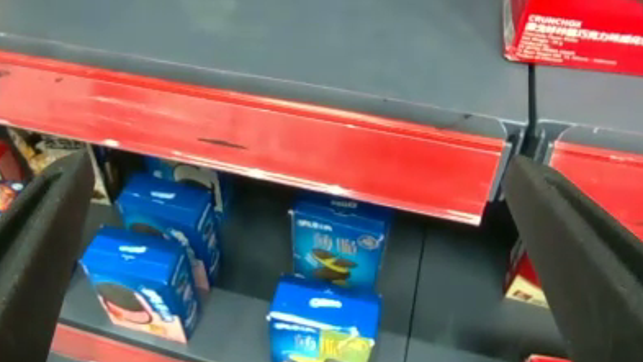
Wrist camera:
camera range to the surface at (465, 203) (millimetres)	258
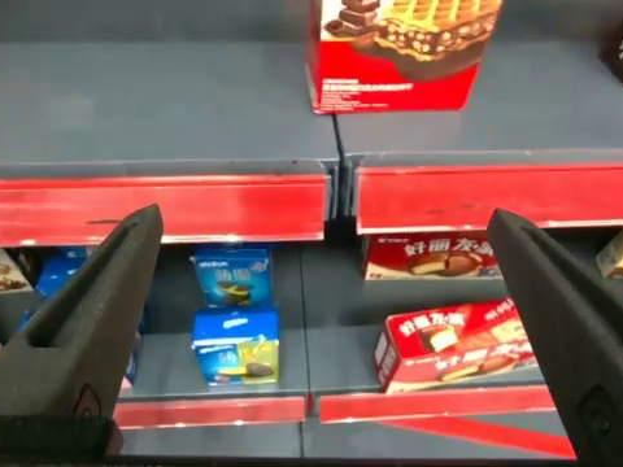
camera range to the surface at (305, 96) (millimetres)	290
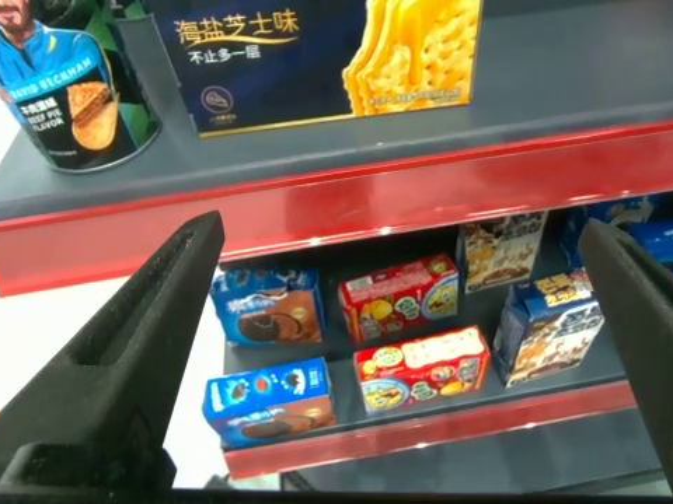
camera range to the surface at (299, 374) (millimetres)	502
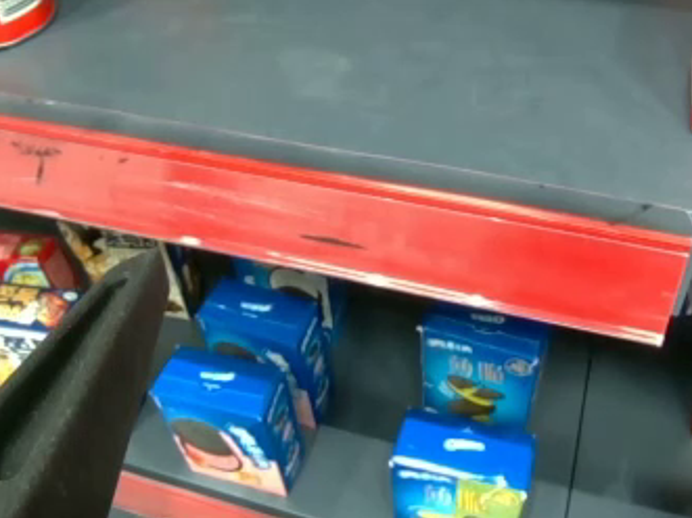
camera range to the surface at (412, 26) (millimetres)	329
